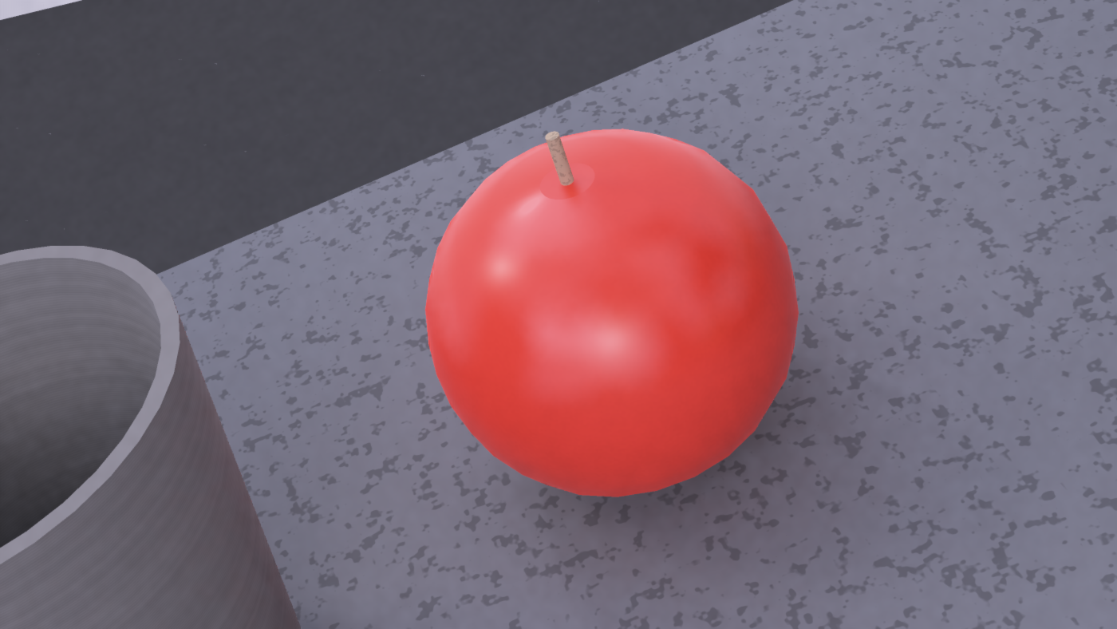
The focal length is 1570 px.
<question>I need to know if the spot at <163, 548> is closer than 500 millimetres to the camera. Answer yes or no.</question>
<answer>Yes.</answer>
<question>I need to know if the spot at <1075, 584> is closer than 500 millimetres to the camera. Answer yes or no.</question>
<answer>Yes.</answer>
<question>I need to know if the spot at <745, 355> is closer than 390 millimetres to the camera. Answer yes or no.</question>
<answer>Yes.</answer>
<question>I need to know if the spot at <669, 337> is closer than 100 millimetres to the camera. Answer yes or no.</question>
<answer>No.</answer>
